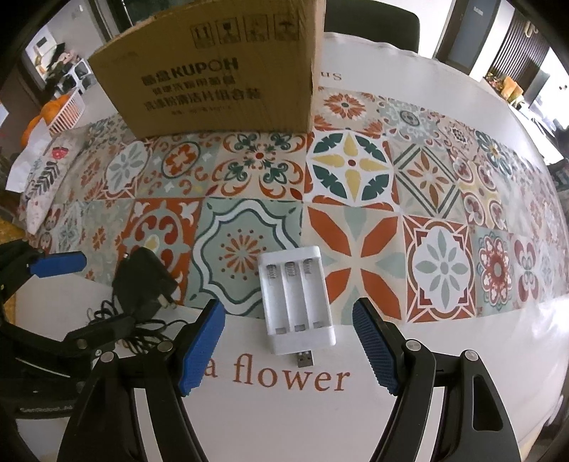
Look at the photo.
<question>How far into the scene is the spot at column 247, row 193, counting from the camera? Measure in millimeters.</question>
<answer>193 mm</answer>
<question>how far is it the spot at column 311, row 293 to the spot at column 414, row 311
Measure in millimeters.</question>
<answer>92 mm</answer>
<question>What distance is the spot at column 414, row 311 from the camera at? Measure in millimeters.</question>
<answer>157 mm</answer>
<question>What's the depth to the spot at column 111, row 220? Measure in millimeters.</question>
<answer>192 mm</answer>
